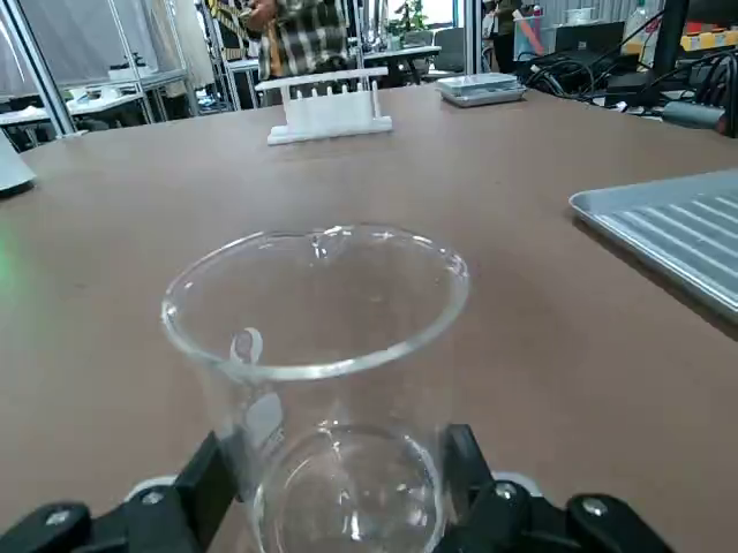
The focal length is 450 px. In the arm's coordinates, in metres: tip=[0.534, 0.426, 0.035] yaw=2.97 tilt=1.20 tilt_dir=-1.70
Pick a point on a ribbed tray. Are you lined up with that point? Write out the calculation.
Ribbed tray: at (677, 224)
Spot straight below the gripper: (351, 466)
Error right in the picture ≈ 0.239 m
Error up in the picture ≈ 0.203 m
Picture right, in the arm's axes = (cos(yaw), sin(yaw)) = (cos(2.97), sin(2.97)) = (-0.985, 0.171)
Picture up, in the arm's axes = (-sin(yaw), cos(yaw)) = (-0.171, -0.985)
Move = error right × picture right + error up × picture up = 0.239 × (-0.985, 0.171) + 0.203 × (-0.171, -0.985) = (-0.270, -0.159) m
Goal = tip + move = (0.534, 0.426) + (-0.270, -0.159) = (0.264, 0.267) m
Distance to move = √((-0.270)² + (-0.159)²) = 0.313 m
Lined up (within 0.02 m)? 0.313 ≥ 0.02, so no
